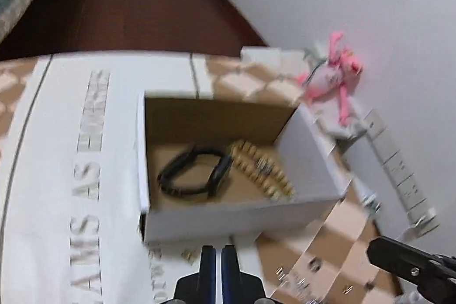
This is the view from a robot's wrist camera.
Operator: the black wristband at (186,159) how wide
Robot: Roughly 65mm.
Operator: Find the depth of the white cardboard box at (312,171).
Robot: Roughly 272mm.
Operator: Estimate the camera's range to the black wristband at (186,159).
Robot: Roughly 273mm.
